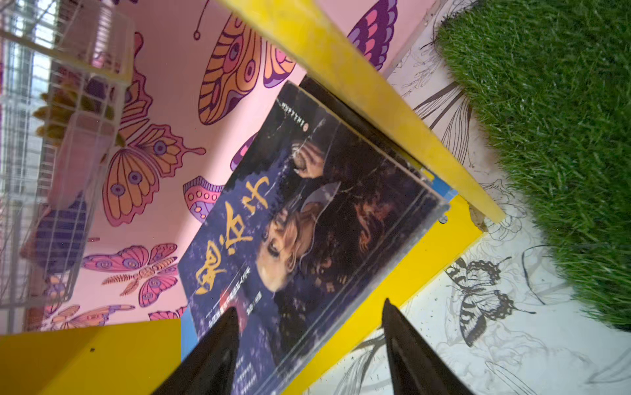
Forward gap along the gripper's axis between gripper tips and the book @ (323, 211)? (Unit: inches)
2.1 inches.

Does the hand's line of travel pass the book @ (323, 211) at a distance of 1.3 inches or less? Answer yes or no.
Yes.

